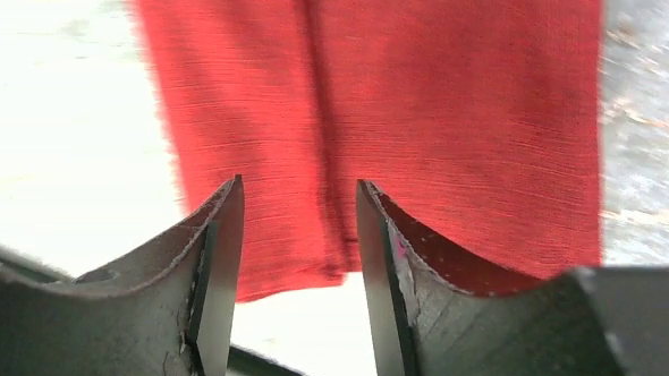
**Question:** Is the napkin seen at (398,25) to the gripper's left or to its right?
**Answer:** Right!

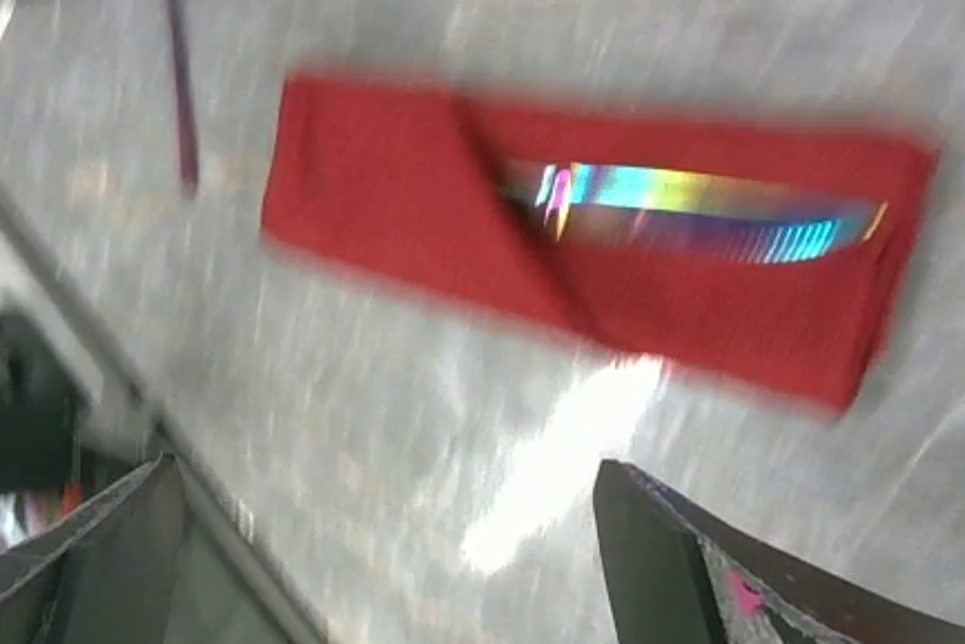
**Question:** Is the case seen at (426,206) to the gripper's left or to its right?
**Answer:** Right!

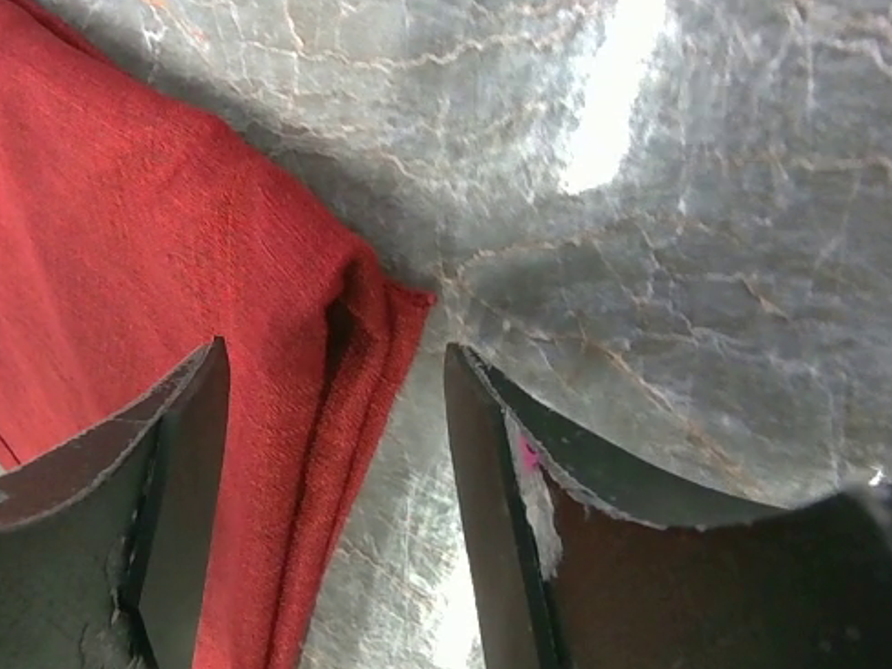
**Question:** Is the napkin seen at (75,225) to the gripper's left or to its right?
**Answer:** Left!

